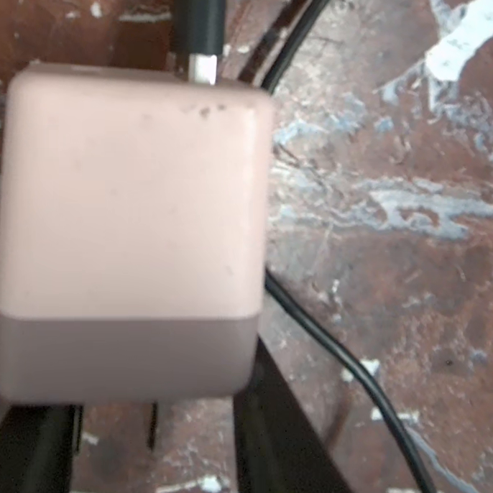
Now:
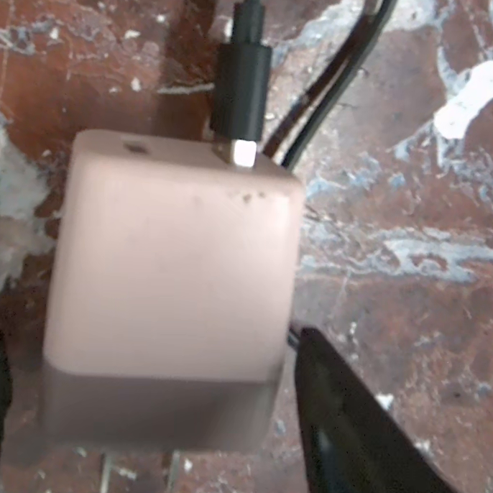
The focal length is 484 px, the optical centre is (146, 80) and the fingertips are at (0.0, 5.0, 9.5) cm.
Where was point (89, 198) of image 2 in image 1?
[26, 118]
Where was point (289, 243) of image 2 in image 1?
[258, 165]
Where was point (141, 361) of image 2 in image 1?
[95, 294]
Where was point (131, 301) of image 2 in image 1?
[83, 226]
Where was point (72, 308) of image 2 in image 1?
[15, 244]
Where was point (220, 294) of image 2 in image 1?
[179, 221]
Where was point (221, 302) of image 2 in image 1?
[181, 230]
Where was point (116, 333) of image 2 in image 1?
[65, 270]
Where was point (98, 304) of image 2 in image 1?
[44, 237]
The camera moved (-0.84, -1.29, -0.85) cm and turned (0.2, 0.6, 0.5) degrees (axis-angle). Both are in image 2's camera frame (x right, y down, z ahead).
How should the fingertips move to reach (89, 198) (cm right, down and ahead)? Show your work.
Match in image 1: (26, 118)
Lens distortion: small
Without the rotation = (26, 118) rotated by (-0.2, -0.6, -0.5) degrees = (21, 121)
Disparity in y = 121 − 198 = -77 px
Pixels from centre = 121 − 80 = 41 px
Depth = (focal length × move down − pixels from centre × move ahead) / disparity = (484 × (-1.29) − 41 × (-0.85)) / (-77) = (-624.36 − (-34.85)) / (-77) = -589.51 / (-77) = 7.7 cm
Right of the camera ≈ -0.9 cm
Down from the camera ≈ 1.7 cm
From the fingertips = (right, down, depth) − fingertips = (-0.9, 1.7, 7.7) − (0.0, 5.0, 9.5) = (-0.9, -3.3, -1.8) cm
Would closing now pinch that exact spot? no
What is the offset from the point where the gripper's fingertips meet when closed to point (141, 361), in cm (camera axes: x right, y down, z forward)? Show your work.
Match in image 1: (95, 294)
Lens distortion: small, but non-square pixels can throw off triangulation
Depth by eye ≈ 8.0 cm
Right of the camera ≈ -0.1 cm
Down from the camera ≈ 4.3 cm
From the fingertips = (right, down, depth) − fingertips = (-0.1, 4.3, 8.0) − (0.0, 5.0, 9.5) = (-0.1, -0.7, -1.5) cm
Would closing now pinch that exact spot? maybe
